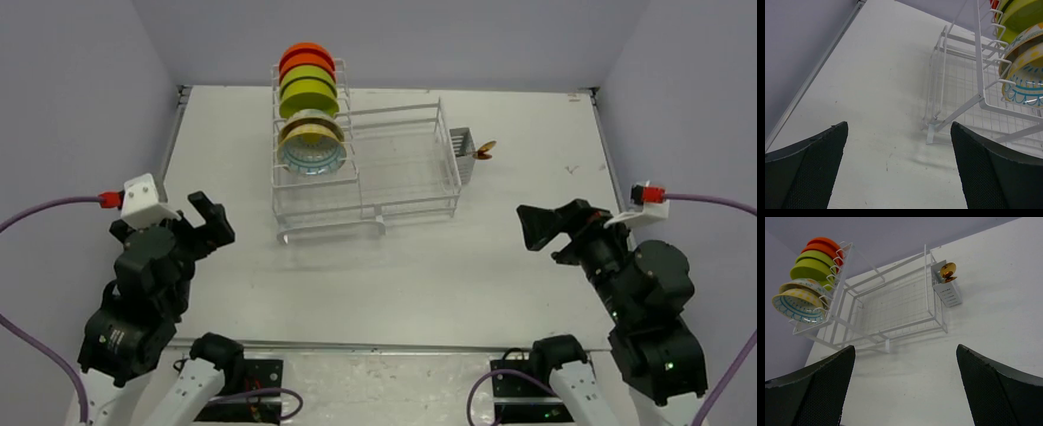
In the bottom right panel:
> How far is the bowls @ <808, 269> from my fingertips (millimetres)? Reply in plain English.
That's about 428 millimeters.
